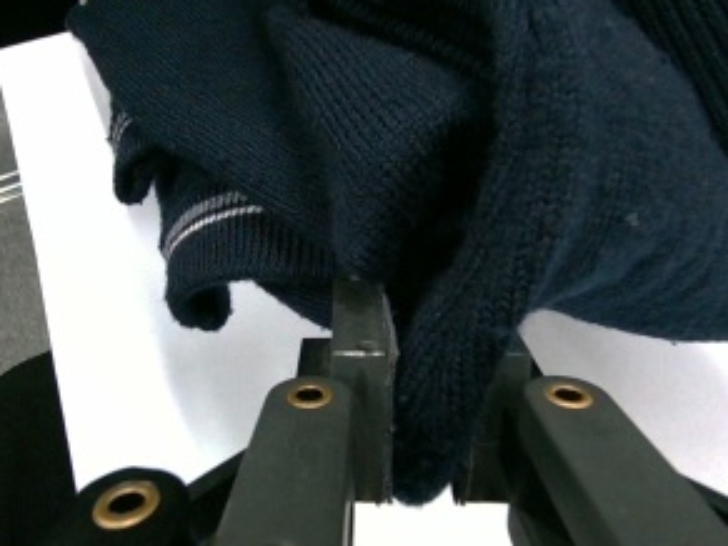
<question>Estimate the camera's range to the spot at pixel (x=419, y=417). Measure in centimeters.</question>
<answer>roughly 7.8 cm</answer>
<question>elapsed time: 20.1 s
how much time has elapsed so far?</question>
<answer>20.1 seconds have elapsed.</answer>
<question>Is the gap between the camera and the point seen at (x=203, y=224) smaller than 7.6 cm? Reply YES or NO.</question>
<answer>NO</answer>
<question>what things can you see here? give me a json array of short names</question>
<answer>["dark navy knit garment", "gripper jaws", "white surface", "grey floor or background"]</answer>
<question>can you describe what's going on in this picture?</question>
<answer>a dark navy knit garment is bunched up over a white surface, with part of it between the two dark jaws of a gripper. the knit has light stripes near one ribbed edge. a bit of grey shows off to the left side.</answer>
